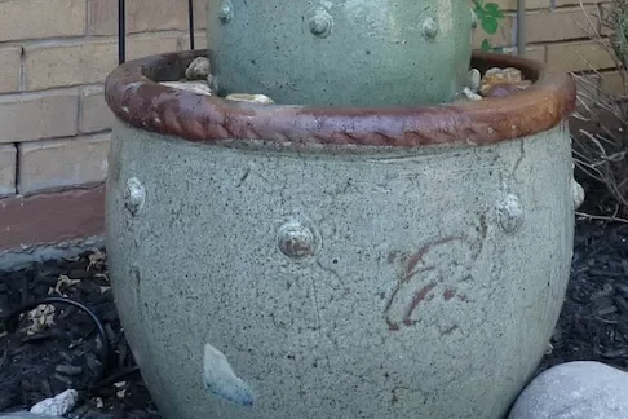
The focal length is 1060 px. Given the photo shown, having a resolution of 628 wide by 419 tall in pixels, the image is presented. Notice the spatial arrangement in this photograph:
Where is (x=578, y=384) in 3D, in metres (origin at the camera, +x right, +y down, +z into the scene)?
(0.49, 0.32, 1.94)

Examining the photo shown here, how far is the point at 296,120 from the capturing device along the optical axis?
5.21ft

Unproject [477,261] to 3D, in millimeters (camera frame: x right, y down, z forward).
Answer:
(262, 84, 1690)

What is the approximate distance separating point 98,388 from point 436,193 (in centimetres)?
108

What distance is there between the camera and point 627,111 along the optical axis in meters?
3.36

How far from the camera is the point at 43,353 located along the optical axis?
2.56 metres

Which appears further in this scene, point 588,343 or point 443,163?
point 588,343

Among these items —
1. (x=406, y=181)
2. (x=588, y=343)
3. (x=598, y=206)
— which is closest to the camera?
(x=406, y=181)

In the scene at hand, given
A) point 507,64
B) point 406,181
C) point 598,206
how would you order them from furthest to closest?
point 598,206 > point 507,64 > point 406,181

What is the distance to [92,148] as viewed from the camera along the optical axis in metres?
3.06

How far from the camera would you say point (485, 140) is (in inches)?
65.3

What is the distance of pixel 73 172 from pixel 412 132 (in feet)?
5.46

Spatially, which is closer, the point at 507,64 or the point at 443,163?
the point at 443,163

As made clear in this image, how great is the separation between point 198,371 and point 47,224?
1370 millimetres

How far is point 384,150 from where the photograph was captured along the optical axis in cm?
160

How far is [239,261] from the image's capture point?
1.66 m

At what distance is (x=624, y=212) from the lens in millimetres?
3402

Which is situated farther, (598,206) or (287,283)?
(598,206)

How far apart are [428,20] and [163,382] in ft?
2.57

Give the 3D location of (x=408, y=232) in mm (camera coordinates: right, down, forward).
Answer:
(147, 35, 1632)

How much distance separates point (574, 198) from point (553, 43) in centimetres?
207

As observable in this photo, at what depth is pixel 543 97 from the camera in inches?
69.6

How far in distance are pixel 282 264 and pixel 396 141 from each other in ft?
0.85
